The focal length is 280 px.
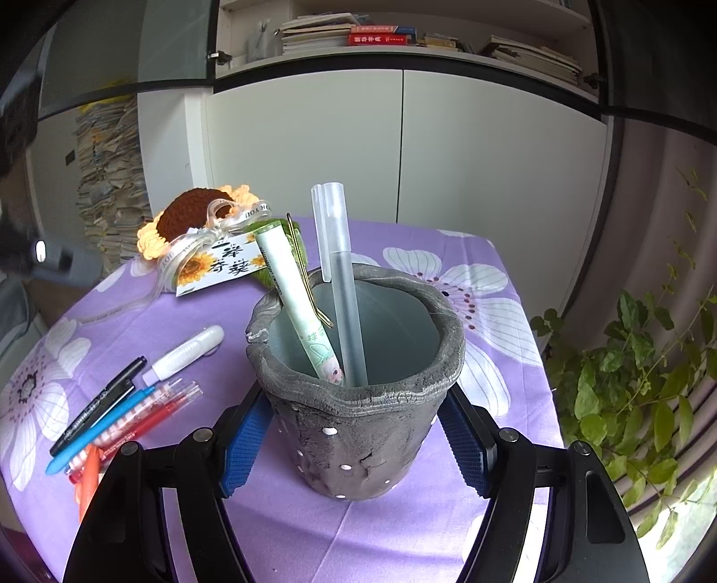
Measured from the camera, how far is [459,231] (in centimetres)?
61.7

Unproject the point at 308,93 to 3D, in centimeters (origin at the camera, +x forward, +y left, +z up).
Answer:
(48.5, 10.8, 48.4)

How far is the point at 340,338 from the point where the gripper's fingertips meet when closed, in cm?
3.5

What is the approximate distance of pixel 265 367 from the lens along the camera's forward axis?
0.072 m

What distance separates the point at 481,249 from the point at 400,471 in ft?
1.130

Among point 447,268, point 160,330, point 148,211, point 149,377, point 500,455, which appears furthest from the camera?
point 148,211

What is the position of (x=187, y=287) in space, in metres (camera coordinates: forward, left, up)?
(0.241, 0.168, 0.019)

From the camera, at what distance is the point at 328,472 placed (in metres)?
0.093

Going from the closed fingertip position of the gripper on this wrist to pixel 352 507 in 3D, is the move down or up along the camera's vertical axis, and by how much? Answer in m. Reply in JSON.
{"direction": "down", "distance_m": 0.067}

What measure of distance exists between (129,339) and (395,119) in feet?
2.002

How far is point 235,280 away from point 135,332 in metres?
0.131

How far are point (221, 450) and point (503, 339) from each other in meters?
0.229

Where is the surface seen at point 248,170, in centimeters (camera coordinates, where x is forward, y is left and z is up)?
(62.6, 28.3, 35.8)

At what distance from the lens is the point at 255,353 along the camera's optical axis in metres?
0.076

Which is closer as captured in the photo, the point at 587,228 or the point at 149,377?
the point at 149,377

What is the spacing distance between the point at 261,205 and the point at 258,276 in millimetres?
129

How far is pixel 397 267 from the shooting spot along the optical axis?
313mm

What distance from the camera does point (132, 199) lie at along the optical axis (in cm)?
75.9

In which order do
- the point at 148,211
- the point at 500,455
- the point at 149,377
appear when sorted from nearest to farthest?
the point at 500,455 < the point at 149,377 < the point at 148,211

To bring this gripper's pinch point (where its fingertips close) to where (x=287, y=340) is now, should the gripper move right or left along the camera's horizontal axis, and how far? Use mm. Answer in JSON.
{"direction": "left", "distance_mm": 26}

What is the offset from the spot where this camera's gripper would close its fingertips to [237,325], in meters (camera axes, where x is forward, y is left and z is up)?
(0.103, 0.107, 0.020)

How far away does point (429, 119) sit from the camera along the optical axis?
48.1cm

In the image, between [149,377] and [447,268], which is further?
[447,268]

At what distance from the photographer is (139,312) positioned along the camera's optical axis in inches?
9.64

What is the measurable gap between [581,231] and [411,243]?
53.7 cm

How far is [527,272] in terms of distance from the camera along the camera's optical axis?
2.067ft

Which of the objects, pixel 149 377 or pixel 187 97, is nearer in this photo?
pixel 149 377
